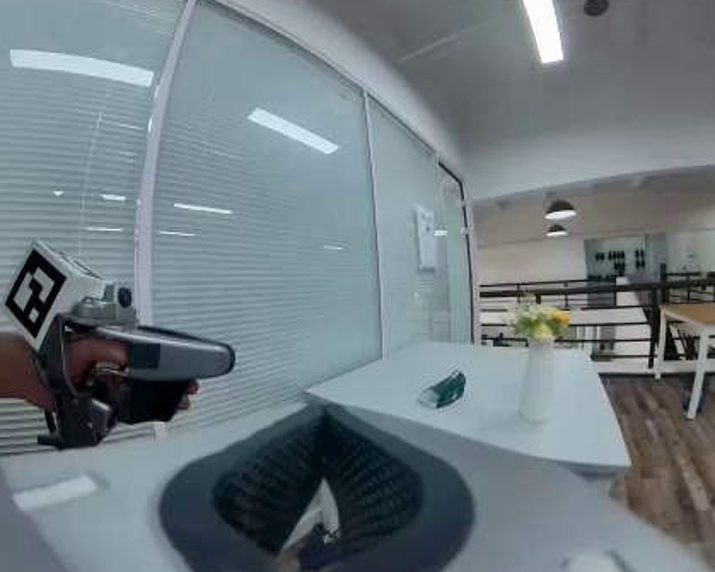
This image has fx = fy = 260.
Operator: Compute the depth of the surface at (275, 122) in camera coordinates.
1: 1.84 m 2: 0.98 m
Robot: 2
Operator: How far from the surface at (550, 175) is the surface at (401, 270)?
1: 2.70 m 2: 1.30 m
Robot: 1
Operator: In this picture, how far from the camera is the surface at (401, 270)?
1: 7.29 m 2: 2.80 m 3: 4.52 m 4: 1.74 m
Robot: 4
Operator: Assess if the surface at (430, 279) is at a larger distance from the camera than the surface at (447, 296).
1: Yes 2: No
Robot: 2
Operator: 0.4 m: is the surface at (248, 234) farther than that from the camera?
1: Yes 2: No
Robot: 1
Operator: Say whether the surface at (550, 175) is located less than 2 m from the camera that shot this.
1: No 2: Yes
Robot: 1
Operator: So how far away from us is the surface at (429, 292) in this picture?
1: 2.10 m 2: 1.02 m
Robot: 1
